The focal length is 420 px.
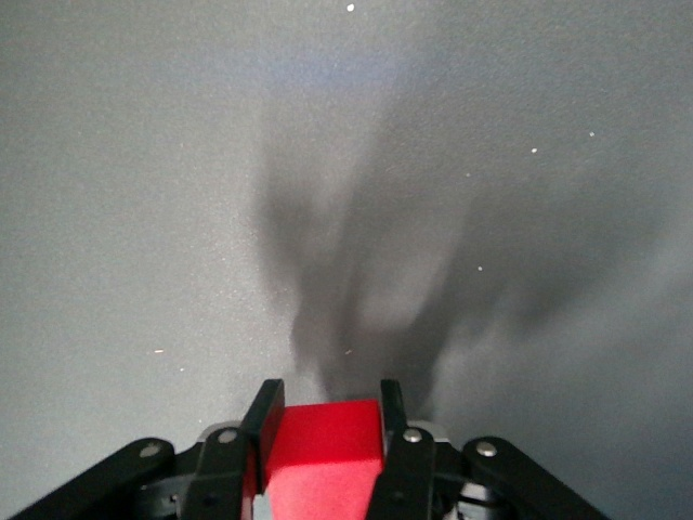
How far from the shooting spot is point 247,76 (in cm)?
13.1

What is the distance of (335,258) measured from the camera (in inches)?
5.95

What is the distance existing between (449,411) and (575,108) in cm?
12.0

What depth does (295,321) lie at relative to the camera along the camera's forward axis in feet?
0.532

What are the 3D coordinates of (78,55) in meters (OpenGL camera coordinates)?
(-0.087, 0.066, -0.133)

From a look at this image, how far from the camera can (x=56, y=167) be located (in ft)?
0.483

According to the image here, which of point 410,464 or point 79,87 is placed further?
point 79,87

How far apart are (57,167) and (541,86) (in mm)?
164

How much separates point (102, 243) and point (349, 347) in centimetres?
10.2

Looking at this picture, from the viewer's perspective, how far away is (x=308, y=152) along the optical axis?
0.138 m

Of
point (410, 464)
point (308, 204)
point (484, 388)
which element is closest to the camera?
point (410, 464)

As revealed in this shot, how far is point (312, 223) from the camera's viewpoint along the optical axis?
14.7 cm

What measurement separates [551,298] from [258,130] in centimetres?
11.8

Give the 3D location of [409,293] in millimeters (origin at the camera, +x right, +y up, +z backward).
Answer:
(22, -11, -154)

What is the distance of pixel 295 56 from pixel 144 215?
7.7 centimetres

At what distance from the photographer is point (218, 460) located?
0.103 m

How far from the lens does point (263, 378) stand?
0.174 meters

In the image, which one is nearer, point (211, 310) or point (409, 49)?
point (409, 49)

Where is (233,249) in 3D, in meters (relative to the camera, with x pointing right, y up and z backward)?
(-0.042, 0.004, -0.153)

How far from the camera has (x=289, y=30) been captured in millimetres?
125

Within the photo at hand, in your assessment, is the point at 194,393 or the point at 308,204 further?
the point at 194,393

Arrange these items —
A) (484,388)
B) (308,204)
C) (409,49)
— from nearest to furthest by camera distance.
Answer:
(409,49) → (308,204) → (484,388)
